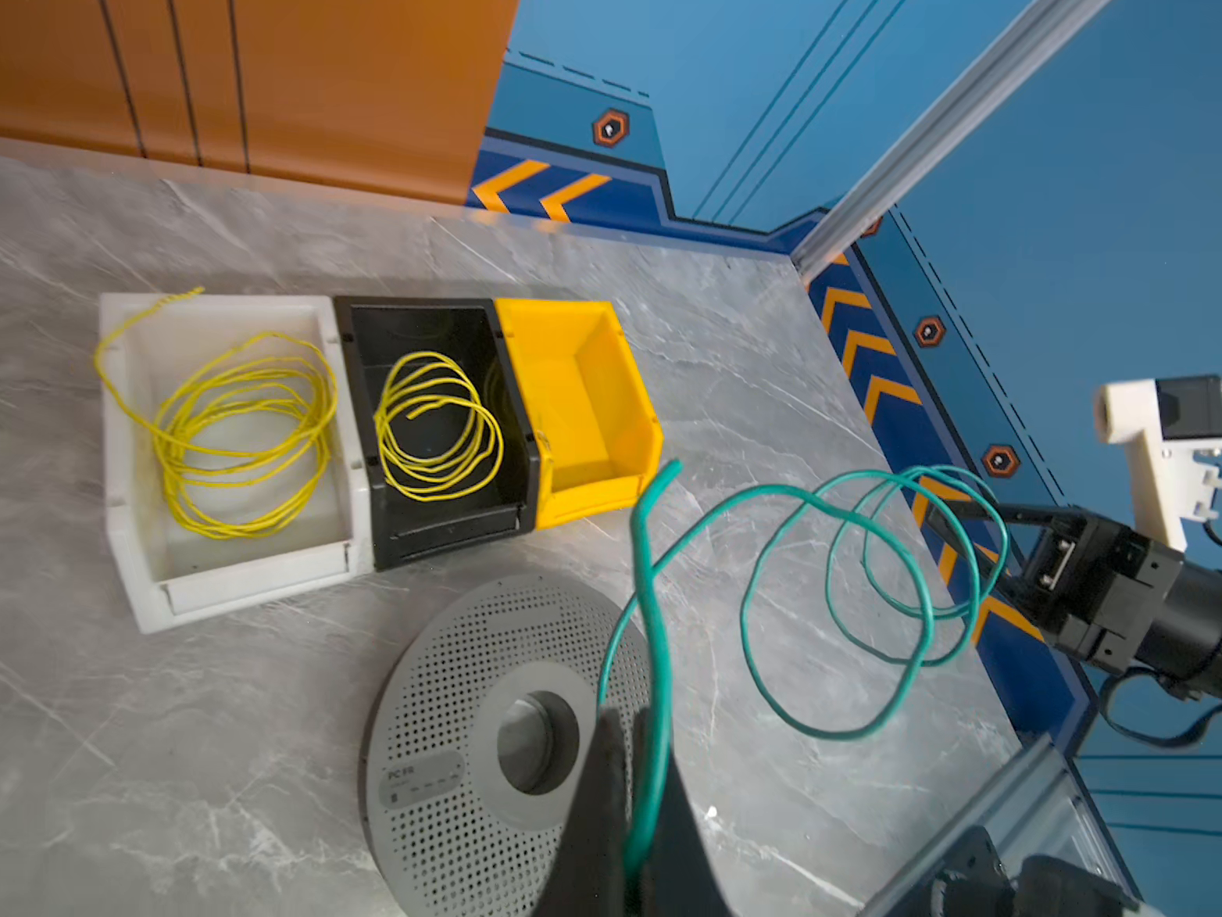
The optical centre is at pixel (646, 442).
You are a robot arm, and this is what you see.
Prompt: Could you estimate the x, y, z coordinates of the yellow coil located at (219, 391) relative to the camera? I'd like them in cm, and the axes are x right, y up, z forward.
Response: (-29.7, 3.2, 38.1)

Prompt: Using the camera axes x right, y up, z forward, what are the x, y, z coordinates of the grey spool in cm?
Response: (-8.4, -13.9, 34.1)

